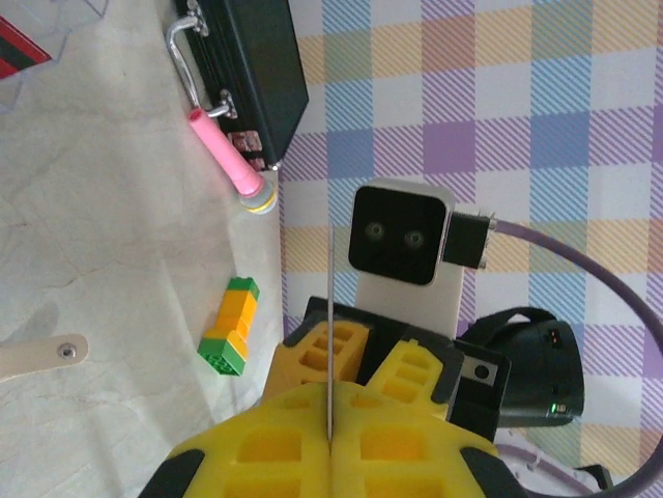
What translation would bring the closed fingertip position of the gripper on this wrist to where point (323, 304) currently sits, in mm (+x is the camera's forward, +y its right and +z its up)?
(101, -2, 9)

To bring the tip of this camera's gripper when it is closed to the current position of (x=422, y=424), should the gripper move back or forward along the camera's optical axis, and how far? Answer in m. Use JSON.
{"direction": "back", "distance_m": 0.023}

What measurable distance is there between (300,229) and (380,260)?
61.2 centimetres

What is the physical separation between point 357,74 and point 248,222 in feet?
1.17

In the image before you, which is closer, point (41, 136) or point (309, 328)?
point (309, 328)

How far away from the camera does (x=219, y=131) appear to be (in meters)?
0.47

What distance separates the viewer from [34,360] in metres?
0.26

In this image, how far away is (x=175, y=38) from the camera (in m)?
0.41

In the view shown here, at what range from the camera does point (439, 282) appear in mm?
179

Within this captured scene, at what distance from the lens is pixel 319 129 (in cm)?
76.4

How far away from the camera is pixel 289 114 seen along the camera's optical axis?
588mm

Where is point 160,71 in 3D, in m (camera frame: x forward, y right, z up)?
(0.403, -0.165, 0.179)

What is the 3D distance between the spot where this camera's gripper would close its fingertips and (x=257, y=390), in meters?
0.57

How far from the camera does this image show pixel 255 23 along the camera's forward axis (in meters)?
0.47

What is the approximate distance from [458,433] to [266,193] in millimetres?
507

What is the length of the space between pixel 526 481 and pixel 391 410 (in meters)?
0.33

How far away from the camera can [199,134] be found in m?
0.46

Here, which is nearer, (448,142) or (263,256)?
(263,256)

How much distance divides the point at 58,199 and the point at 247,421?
0.29m

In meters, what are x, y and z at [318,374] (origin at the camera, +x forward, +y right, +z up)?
(0.133, -0.002, -0.040)

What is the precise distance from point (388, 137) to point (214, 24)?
392 mm

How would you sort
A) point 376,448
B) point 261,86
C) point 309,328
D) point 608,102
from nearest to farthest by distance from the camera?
1. point 376,448
2. point 309,328
3. point 261,86
4. point 608,102

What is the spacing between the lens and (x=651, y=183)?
25.34 inches

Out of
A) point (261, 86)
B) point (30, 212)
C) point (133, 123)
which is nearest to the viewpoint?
point (30, 212)

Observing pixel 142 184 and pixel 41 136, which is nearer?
pixel 41 136

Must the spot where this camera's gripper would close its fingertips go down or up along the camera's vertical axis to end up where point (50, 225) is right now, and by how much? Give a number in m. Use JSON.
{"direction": "up", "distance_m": 0.053}

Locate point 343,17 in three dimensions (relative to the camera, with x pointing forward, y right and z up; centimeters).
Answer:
(73.6, 3.2, 42.4)
